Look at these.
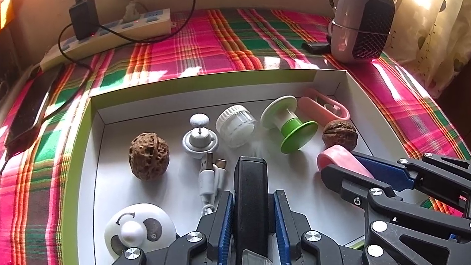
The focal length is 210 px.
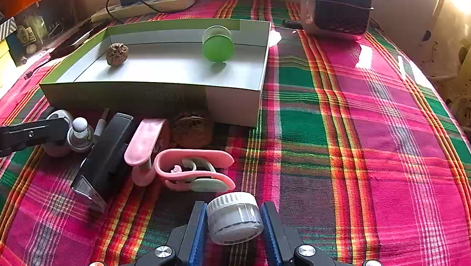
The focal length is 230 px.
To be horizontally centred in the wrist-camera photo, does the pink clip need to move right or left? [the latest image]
right
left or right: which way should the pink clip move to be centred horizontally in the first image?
left
